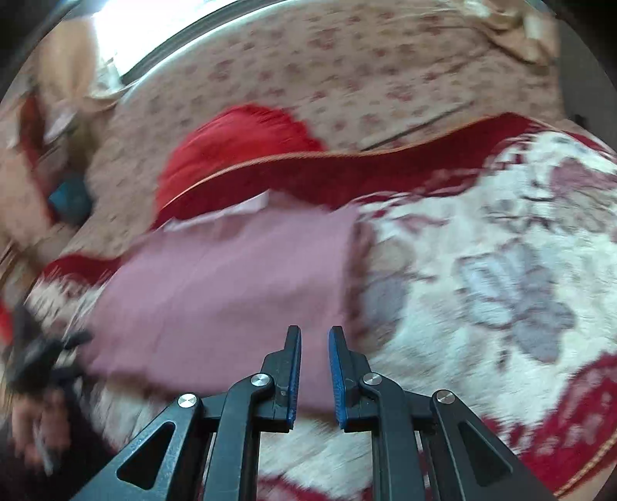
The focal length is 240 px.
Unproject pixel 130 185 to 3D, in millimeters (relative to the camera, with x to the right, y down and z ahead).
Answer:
(-581, -286, 571)

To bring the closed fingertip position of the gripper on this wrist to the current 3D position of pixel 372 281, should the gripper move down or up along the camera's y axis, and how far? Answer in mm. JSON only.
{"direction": "up", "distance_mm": 29}

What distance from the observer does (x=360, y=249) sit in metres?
0.24

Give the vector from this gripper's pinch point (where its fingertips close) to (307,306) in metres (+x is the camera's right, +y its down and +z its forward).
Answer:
(-0.003, -0.008, 0.071)

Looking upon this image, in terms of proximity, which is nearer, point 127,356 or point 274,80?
point 127,356

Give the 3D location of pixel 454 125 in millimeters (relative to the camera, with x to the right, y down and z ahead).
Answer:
(282, -289, 335)

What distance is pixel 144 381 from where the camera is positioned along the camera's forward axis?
7.32 inches

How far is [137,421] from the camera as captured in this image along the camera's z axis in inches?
6.51

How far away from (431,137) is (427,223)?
0.23 m

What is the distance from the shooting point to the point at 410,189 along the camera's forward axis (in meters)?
0.34

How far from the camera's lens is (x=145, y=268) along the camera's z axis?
1.065 ft

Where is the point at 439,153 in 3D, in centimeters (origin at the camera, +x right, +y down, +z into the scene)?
(23.3, -21.9, 34.7)

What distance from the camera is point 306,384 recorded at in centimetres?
15.7

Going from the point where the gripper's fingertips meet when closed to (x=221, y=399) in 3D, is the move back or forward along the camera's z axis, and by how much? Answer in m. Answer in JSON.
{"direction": "back", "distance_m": 0.058}

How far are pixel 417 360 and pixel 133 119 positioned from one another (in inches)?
36.23

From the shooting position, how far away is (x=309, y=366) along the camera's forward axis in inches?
6.49

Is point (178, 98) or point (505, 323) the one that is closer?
point (505, 323)

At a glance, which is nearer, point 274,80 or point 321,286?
point 321,286

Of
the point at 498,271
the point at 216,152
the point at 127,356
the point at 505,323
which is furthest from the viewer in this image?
the point at 216,152

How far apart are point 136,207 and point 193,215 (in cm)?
42.5

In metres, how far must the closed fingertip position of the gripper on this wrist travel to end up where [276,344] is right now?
0.06

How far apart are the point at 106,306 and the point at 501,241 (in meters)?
0.56

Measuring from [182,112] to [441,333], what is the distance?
2.348 ft

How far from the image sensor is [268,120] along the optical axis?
381 mm

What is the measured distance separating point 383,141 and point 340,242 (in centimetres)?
27.7

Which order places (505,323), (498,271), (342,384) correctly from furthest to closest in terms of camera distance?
(498,271), (505,323), (342,384)

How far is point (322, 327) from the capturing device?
0.18m
